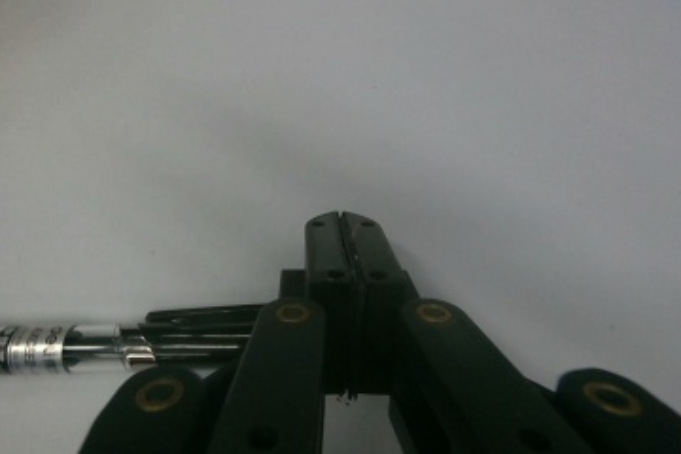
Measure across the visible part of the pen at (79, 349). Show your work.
True size ≈ 1.1 cm
Opposite edges: (78, 325), (81, 371)
Apparent size = sqrt((81 - 78)^2 + (371 - 325)^2) = 46 px
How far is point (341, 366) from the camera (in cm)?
7.8
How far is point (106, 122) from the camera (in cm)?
13.4
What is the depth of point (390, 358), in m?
0.078
